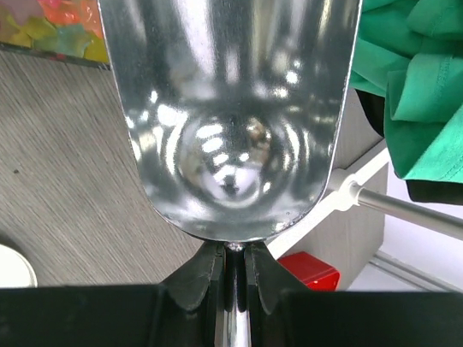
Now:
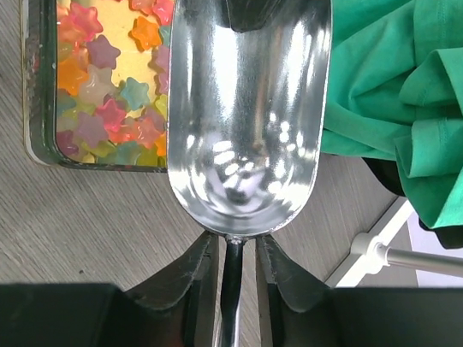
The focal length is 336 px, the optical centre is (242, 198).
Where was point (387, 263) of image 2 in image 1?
[357, 203]
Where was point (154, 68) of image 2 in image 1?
out of view
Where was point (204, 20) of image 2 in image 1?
out of view
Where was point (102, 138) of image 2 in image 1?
[33, 13]
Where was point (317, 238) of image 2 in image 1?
hidden
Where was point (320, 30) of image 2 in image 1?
out of view
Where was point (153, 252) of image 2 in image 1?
[104, 160]
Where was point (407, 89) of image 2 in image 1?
[419, 12]
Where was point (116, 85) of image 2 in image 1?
out of view
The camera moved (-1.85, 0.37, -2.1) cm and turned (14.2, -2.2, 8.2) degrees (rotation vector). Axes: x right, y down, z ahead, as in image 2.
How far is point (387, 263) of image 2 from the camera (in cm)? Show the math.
In image 1: (357, 203)
Lens distortion: small
Without the rotation = (357, 203) rotated by (-14.2, 2.2, -8.2) degrees = (381, 270)
Disparity in y = 270 - 263 = 7 px, too small to triangulate
Depth ≈ 46.1 cm
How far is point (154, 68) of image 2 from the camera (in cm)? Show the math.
In image 1: out of view, so can't triangulate
Depth ≈ 23.9 cm
